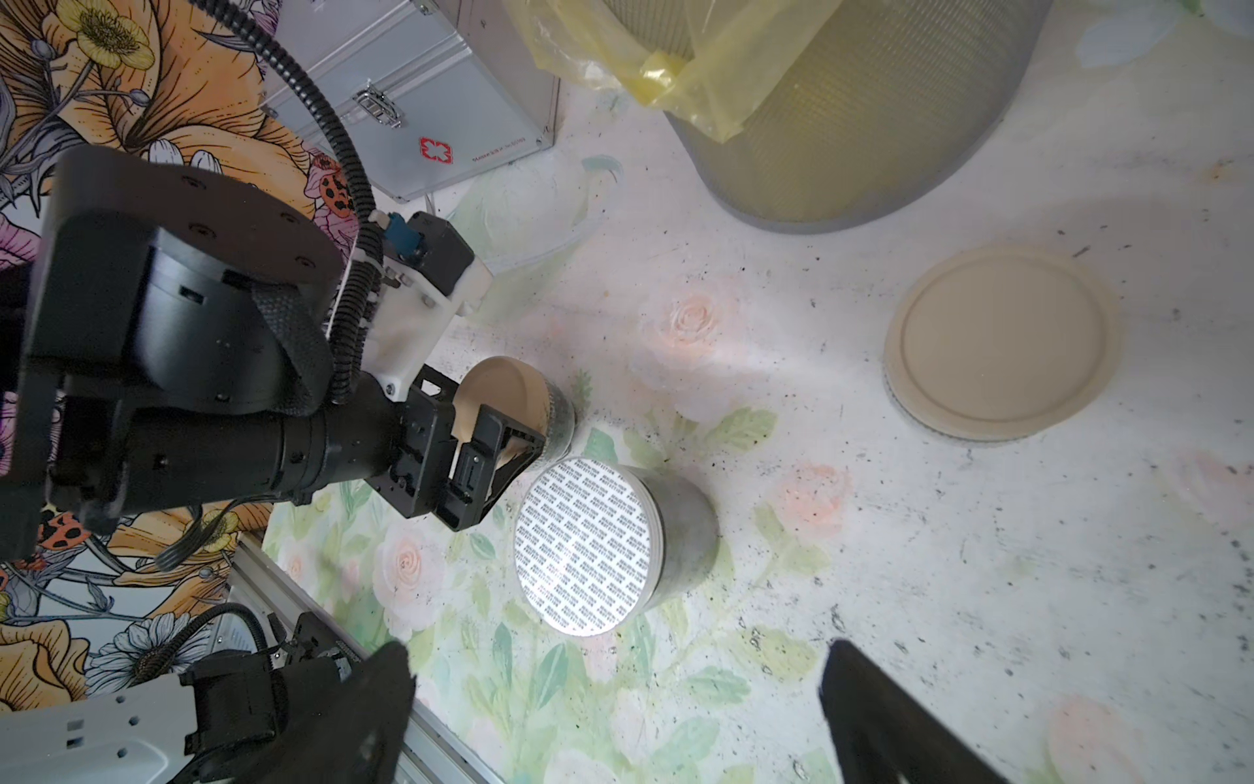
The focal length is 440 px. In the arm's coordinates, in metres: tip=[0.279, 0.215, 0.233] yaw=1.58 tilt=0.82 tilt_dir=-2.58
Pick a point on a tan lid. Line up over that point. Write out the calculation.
Tan lid: at (1003, 333)
Going straight down, the gripper lands at: (786, 562)
Gap right in the image: about 0.109 m
Gap up in the image: about 0.103 m
Image right, in the arm's axes = (cos(yaw), sin(yaw)) = (cos(1.58), sin(1.58)) = (-0.009, 1.000)
Image up, in the arm's axes = (-sin(yaw), cos(yaw)) = (-1.000, -0.009)
Move = gap right * image right + gap up * image up = 0.109 * (-0.009, 1.000) + 0.103 * (-1.000, -0.009) = (-0.104, 0.108) m
New position = tip + move = (0.279, 0.215) + (-0.104, 0.108) = (0.175, 0.323) m
Distance to move = sqrt((-0.104)^2 + 0.108^2) = 0.150 m
Already lined up (within 0.02 m)? 0.150 >= 0.02, so no
